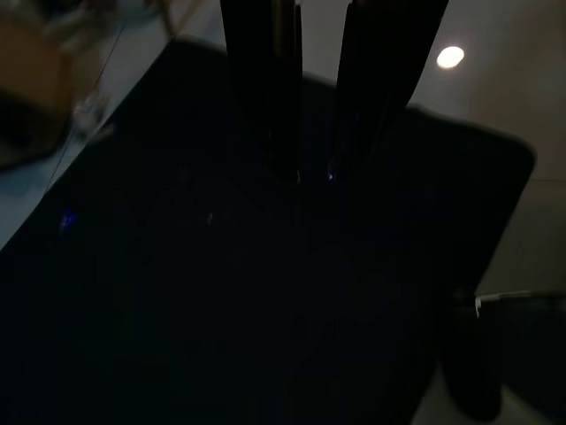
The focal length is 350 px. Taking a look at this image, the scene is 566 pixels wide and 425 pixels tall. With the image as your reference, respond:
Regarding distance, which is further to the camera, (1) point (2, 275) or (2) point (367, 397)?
(1) point (2, 275)

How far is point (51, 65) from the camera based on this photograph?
913 millimetres

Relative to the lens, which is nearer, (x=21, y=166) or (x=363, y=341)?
(x=363, y=341)

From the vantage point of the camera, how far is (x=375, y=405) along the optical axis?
0.516 m

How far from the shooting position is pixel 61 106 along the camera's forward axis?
88.7 cm

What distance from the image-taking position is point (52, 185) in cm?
90.6

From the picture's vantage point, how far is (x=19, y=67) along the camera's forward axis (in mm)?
849

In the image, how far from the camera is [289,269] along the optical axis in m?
0.638

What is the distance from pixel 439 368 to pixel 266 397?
27.0 cm

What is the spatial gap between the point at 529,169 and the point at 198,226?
624 mm

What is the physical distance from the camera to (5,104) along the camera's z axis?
81.7 cm

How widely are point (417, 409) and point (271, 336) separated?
9.67 inches

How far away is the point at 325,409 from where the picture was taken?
0.530 meters

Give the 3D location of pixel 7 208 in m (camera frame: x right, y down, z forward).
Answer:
(-0.729, -0.029, 0.916)

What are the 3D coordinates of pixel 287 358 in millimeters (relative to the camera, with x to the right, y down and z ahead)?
(6, 229, 579)

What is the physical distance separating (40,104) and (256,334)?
76.7 centimetres

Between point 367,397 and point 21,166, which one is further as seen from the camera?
point 21,166
